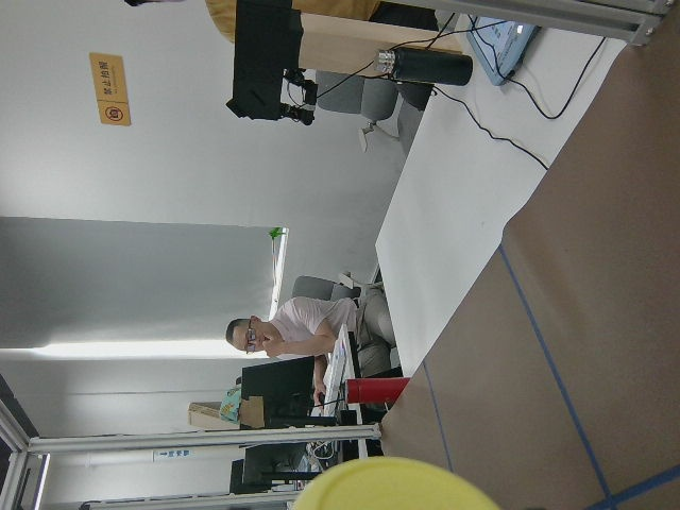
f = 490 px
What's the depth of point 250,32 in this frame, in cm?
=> 110
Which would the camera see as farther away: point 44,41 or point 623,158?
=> point 44,41
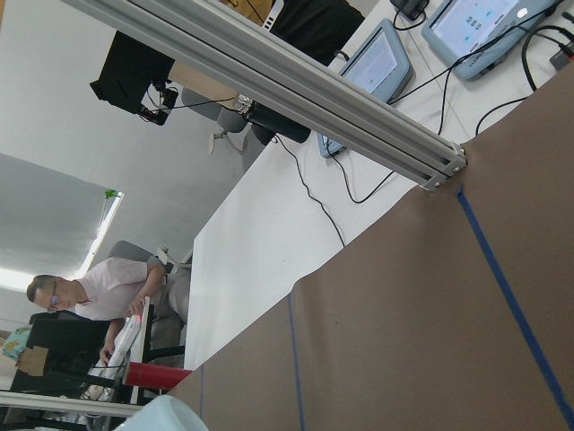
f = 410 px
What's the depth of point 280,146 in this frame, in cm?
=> 132
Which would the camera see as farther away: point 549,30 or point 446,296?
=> point 549,30
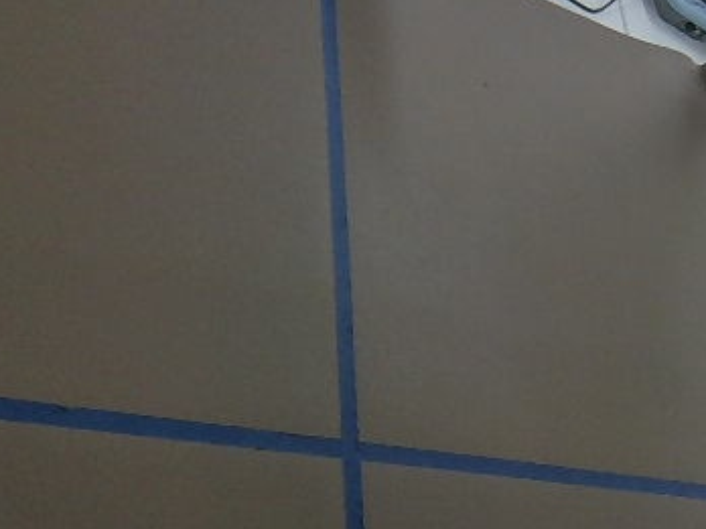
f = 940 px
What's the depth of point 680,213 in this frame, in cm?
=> 70
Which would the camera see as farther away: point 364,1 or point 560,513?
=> point 364,1
